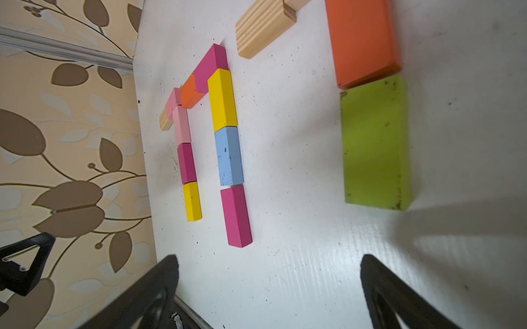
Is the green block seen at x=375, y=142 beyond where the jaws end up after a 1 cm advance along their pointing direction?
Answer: Yes.
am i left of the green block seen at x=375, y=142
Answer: Yes.
